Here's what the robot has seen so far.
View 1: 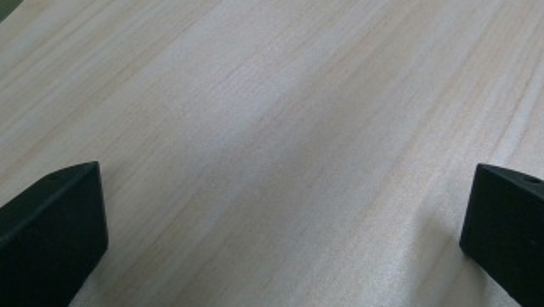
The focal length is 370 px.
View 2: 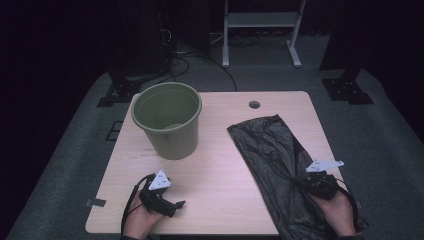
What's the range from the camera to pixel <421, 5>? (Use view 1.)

13.9 centimetres

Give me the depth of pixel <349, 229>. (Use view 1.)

10.0 centimetres

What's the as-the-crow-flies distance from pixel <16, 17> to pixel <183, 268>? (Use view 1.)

11.1 centimetres

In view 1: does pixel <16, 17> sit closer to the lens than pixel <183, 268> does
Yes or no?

no

